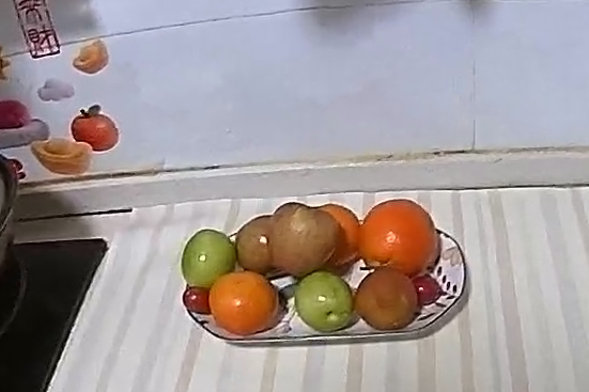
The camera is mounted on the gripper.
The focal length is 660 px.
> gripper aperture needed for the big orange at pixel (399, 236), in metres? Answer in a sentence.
The breadth of the big orange at pixel (399, 236) is about 0.072 m.
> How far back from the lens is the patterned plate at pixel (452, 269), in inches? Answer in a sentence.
From the lens, the patterned plate at pixel (452, 269) is about 25.4 in away.
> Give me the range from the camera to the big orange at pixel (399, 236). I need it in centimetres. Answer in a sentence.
The depth of the big orange at pixel (399, 236) is 61.2 cm.
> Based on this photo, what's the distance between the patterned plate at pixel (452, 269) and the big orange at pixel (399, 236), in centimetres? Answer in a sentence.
Going straight from the patterned plate at pixel (452, 269) to the big orange at pixel (399, 236) covers 7.1 cm.
